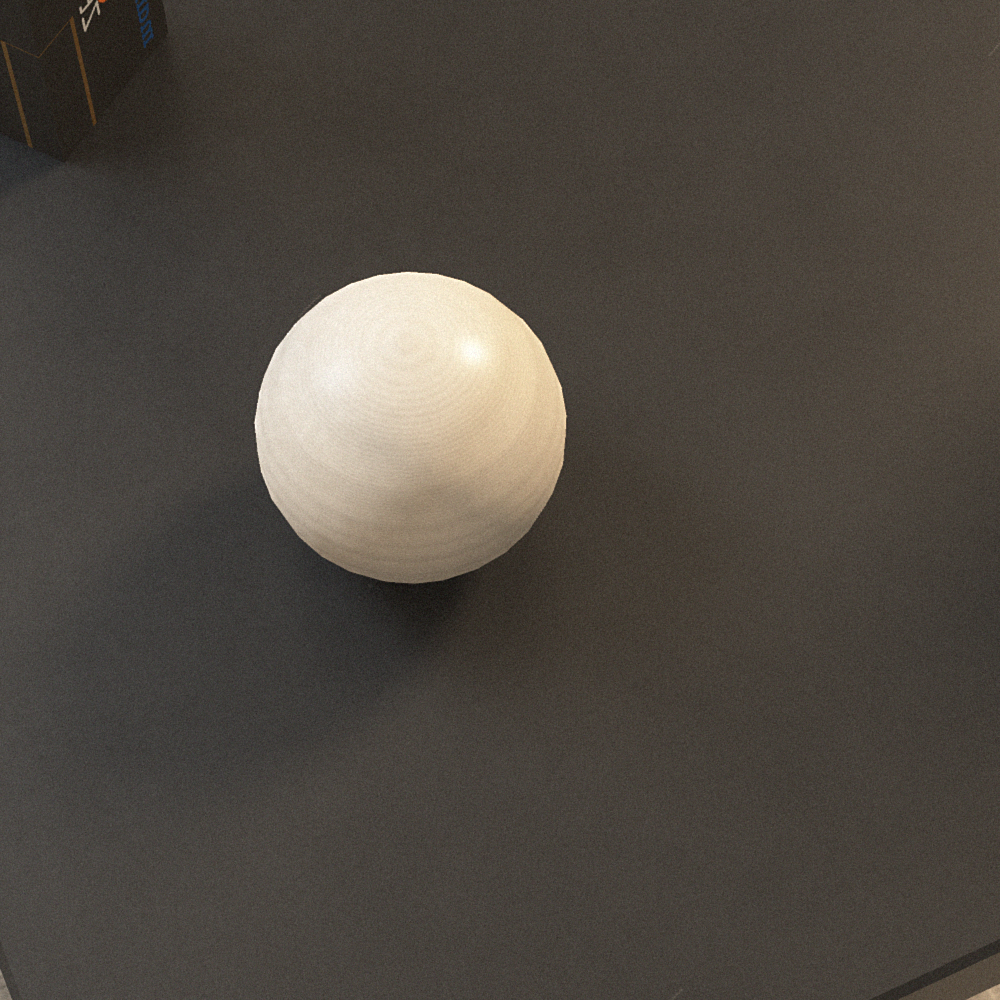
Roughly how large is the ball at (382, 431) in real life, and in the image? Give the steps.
Actual size: about 6.5 cm
Edge pixels: (257, 447), (564, 408)
Apparent size = sqrt((564 - 257)^2 + (447 - 408)^2) = 309 px
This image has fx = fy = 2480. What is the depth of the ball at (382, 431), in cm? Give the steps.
Depth = focal length * actual size / apparent size = 2480 * 6.5 / 309 = 52.2 cm
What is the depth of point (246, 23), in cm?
63.4
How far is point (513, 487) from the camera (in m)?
0.51
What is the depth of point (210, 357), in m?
0.58
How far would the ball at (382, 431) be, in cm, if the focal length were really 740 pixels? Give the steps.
Depth = focal length * actual size / apparent size = 740 * 6.5 / 309 = 15.6 cm
